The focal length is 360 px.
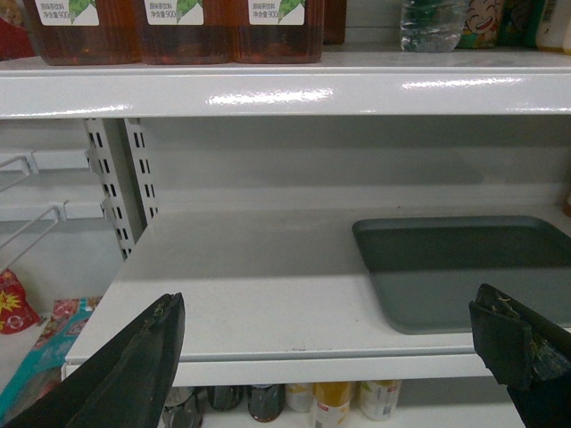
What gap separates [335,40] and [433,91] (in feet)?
0.907

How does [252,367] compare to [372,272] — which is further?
[372,272]

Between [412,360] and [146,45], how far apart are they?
0.396 meters

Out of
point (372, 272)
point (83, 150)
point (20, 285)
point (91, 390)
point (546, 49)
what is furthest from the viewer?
point (20, 285)

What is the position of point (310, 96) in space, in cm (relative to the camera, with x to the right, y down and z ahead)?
(1.3, -9.1, 26.3)

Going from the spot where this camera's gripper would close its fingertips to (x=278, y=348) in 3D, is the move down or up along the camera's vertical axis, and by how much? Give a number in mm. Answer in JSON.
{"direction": "down", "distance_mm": 119}

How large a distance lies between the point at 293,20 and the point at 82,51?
16.1 cm

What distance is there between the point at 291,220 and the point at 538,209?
1.568ft

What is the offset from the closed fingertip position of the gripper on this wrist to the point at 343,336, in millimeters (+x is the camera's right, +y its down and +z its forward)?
(49, 110, 317)

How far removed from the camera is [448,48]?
373 mm

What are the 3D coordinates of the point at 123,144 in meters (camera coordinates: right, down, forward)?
(-0.296, -0.137, 0.631)

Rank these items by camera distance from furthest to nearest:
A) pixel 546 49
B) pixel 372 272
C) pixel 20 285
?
pixel 20 285, pixel 372 272, pixel 546 49

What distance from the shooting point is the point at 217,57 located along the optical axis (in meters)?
0.282

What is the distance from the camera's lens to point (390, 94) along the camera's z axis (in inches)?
10.40

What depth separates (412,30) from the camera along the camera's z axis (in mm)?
378

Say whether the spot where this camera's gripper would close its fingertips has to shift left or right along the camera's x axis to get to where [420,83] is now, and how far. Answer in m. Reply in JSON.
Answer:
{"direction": "right", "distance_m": 0.084}

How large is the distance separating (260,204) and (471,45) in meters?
0.416

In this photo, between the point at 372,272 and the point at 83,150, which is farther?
the point at 83,150

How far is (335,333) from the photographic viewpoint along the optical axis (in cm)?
42.0

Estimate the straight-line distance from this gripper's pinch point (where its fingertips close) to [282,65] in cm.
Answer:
23.2

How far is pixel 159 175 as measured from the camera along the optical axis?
0.650m

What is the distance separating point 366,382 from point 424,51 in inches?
19.64

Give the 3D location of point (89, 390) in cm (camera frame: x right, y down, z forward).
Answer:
(-3.7, 3.1, 6.6)

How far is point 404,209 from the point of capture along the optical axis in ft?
2.261

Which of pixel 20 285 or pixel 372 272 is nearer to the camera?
pixel 372 272

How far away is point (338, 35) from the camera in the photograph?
494mm

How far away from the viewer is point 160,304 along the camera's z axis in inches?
3.49
